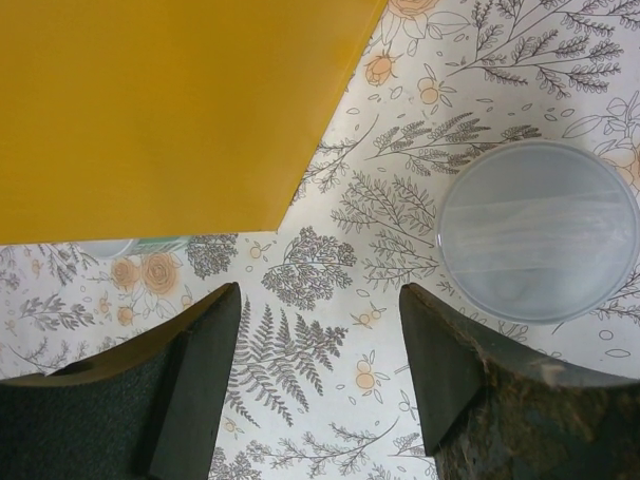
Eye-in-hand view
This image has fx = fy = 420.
| the point at [304, 399] depth value | 0.302m |
| lens-to-point at [579, 17] distance | 0.226m |
| the point at [274, 206] camera depth | 0.279m |
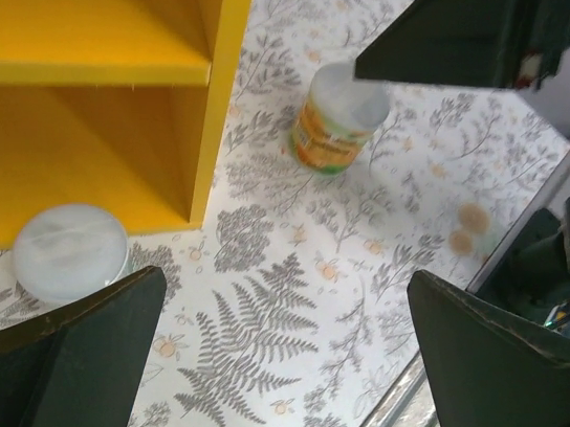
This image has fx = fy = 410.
| the point at [548, 211] depth value | 0.481m |
| lens-to-point at [14, 63] distance | 0.168m |
| the point at [421, 379] camera depth | 0.354m |
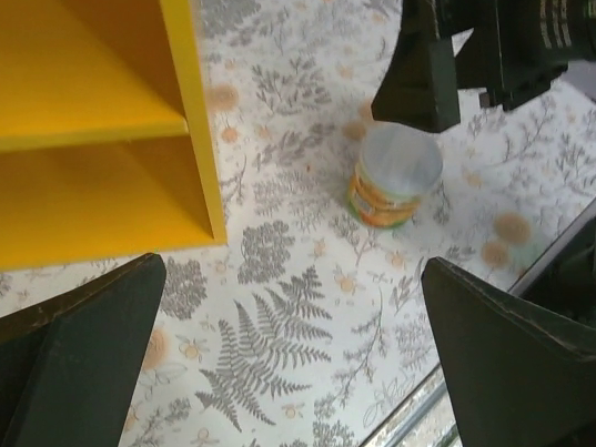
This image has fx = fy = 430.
| the point at [4, 215] depth value | 0.410m |
| lens-to-point at [200, 3] distance | 0.568m |
| the point at [534, 328] camera depth | 0.086m |
